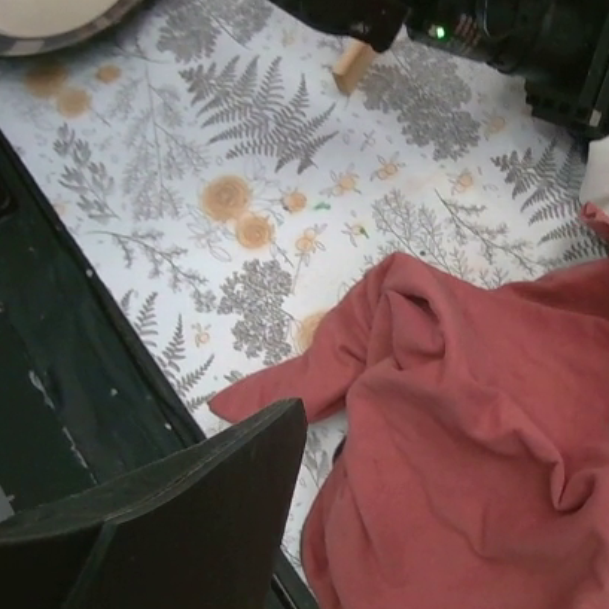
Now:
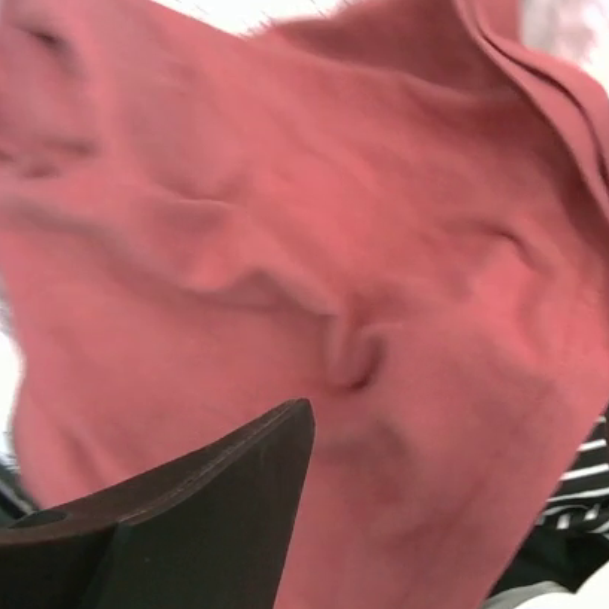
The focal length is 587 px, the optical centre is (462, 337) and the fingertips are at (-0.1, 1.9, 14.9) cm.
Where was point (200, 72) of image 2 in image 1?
[468, 312]
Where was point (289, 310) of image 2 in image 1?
[526, 458]
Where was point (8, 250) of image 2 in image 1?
[360, 410]
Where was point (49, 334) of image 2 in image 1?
[372, 463]
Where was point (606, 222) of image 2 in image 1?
out of view
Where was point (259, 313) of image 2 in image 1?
[504, 460]
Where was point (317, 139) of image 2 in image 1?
[538, 355]
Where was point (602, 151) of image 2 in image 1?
out of view
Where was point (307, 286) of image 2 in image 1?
[542, 442]
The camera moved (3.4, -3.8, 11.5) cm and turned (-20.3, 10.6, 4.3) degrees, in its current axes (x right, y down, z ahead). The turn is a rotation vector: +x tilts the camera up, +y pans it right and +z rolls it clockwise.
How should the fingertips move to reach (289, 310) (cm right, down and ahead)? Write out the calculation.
In image 1: (526, 458)
Lens distortion: small
Corrected for the turn = (526, 458) rotated by (20.3, -10.6, -4.3) degrees = (417, 246)
Disparity in x = 417 - 289 = 128 px
Pixels from centre = 417 - 462 = -45 px
Depth = (focal length * move right - pixels from centre * move ahead) / disparity = (587 * 3.4 - (-45) * 11.5) / 128 = (1995.8 - (-517.5)) / 128 = 2513.3 / 128 = 19.6 cm
Right of the camera = (x - centre x) * depth / focal length = (289 - 462) * 19.6 / 587 = -5.8 cm
Down from the camera = (y - centre y) * depth / focal length = (310 - 337) * 19.6 / 587 = -0.9 cm
Offset = (right, down, depth) - fingertips = (-5.8, -0.9, 19.6) - (-0.1, 1.9, 14.9) = (-5.7, -2.8, 4.7) cm
Is that point where the fingertips would close? no
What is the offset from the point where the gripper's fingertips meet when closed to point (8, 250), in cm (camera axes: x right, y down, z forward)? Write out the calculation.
In image 1: (360, 410)
Lens distortion: small
Corrected for the turn = (360, 410) rotated by (20.3, -10.6, -4.3) degrees = (237, 210)
Disparity in x = 237 - 8 = 229 px
Pixels from centre = 237 - 462 = -225 px
Depth = (focal length * move right - pixels from centre * move ahead) / disparity = (587 * 3.4 - (-225) * 11.5) / 229 = (1995.8 - (-2587.5)) / 229 = 4583.3 / 229 = 20.0 cm
Right of the camera ≈ -15.7 cm
Down from the camera ≈ -3.0 cm
Offset = (right, down, depth) - fingertips = (-15.7, -3.0, 20.0) - (-0.1, 1.9, 14.9) = (-15.6, -4.9, 5.1) cm
Is that point where the fingertips would close? no
